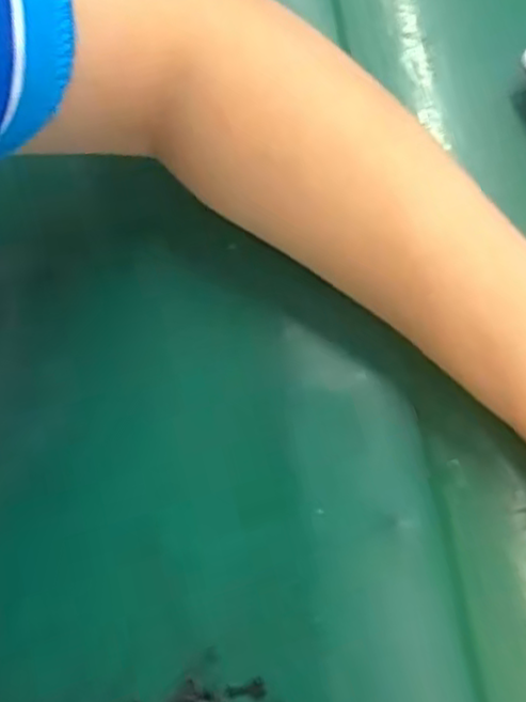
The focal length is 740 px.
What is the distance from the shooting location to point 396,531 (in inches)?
11.48

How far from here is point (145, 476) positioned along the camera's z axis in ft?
1.059

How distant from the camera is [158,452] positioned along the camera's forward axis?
1.063ft

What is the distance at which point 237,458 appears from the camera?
1.033ft

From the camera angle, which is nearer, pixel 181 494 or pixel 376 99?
pixel 376 99

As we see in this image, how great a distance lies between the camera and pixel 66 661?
1.013 feet

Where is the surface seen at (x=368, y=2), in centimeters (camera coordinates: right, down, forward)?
(5.0, -16.6, 33.1)

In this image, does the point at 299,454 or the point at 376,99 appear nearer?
the point at 376,99

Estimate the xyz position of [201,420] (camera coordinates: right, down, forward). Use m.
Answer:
(-0.026, 0.027, 0.320)

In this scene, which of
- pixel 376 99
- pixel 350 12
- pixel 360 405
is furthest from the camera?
pixel 350 12

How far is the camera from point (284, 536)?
0.301 m

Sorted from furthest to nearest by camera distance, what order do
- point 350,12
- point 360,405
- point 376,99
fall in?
point 350,12 → point 360,405 → point 376,99

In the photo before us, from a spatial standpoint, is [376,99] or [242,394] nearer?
[376,99]

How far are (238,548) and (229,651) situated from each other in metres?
0.035

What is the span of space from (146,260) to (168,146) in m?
0.081

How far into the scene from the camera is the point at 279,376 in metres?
0.312

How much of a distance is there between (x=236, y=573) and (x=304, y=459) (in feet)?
0.163

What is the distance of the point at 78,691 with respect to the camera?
0.995ft

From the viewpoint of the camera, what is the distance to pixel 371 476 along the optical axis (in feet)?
0.966

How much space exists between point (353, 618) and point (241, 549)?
4.9cm

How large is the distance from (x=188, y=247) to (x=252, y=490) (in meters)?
0.104

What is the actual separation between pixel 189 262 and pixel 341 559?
13.4 cm

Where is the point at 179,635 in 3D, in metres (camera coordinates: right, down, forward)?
(-0.031, 0.104, 0.303)
